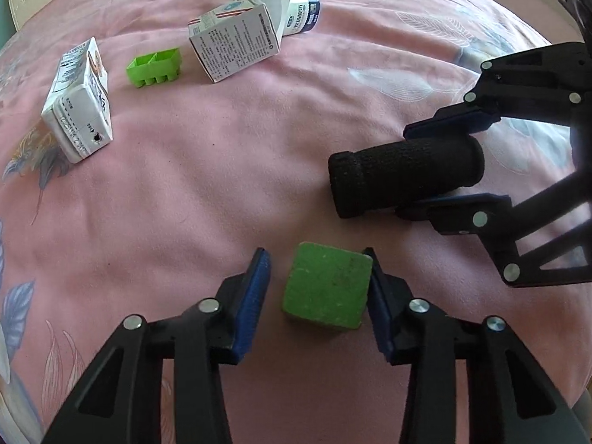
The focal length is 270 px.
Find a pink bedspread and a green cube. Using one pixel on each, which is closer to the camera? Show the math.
Pink bedspread: at (207, 174), depth ≈ 13.7 cm
Green cube: at (327, 287), depth ≈ 9.0 cm
Compare the depths: 9.0 < 13.7
Closer to the camera: green cube
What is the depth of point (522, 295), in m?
0.107
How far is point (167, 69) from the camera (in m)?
0.166
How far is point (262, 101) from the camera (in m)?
0.167
